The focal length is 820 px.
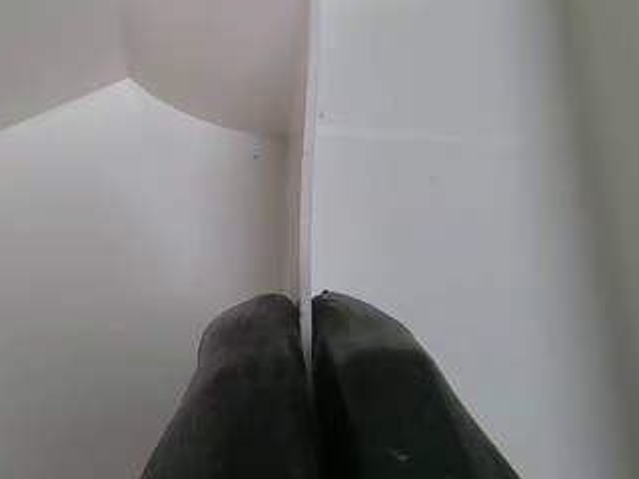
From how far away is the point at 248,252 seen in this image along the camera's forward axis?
0.133 metres

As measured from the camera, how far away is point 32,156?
14.1cm

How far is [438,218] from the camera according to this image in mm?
139

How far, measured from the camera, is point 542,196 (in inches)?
5.62

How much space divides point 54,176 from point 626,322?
0.319 ft

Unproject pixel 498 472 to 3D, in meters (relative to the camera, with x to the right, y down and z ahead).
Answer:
(0.014, 0.019, 0.067)

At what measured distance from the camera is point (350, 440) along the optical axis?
0.066 metres

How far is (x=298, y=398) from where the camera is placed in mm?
70

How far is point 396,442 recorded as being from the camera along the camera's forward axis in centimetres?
6.4

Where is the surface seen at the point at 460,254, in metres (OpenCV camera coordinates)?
(0.022, 0.003, 0.136)

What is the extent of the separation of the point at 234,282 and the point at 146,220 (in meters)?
0.021

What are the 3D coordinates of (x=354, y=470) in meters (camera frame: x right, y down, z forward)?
(0.003, 0.018, 0.064)

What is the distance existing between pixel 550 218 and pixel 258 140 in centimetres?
5.1

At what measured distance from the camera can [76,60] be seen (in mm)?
141

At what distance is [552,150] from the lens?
0.148 metres

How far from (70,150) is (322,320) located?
76 millimetres
